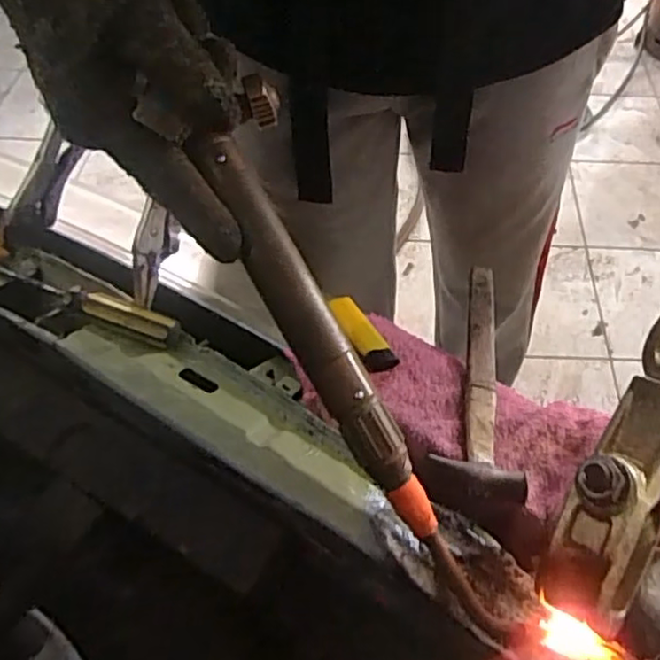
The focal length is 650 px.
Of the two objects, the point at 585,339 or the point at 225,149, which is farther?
the point at 585,339

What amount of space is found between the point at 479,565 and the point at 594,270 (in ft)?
3.874

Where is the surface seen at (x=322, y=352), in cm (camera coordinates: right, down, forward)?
(-0.2, 0.9, 32.2)

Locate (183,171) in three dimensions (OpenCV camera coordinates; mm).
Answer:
(-66, -75, 310)

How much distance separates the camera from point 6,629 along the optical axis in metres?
0.517

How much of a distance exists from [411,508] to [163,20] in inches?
9.82

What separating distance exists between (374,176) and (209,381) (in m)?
0.308

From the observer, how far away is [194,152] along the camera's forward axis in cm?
31.6

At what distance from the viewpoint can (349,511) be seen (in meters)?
0.393

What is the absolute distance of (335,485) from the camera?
0.405 m

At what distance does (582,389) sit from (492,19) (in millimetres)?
930

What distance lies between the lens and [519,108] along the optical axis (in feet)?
1.768

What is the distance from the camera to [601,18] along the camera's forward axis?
492 mm

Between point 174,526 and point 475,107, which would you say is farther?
point 475,107

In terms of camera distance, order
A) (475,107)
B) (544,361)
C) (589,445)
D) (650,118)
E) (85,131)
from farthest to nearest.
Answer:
(650,118)
(544,361)
(475,107)
(589,445)
(85,131)

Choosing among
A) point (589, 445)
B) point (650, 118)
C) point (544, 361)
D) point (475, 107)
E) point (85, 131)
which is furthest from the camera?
point (650, 118)

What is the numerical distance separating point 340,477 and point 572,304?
1091 millimetres

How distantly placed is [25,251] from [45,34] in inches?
10.93

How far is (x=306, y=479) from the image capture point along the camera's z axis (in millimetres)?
407

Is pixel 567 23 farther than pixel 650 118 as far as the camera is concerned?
No

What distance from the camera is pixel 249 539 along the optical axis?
1.501ft

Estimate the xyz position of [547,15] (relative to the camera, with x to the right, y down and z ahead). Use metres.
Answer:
(0.172, -0.249, 0.473)

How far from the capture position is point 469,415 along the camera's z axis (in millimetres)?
465
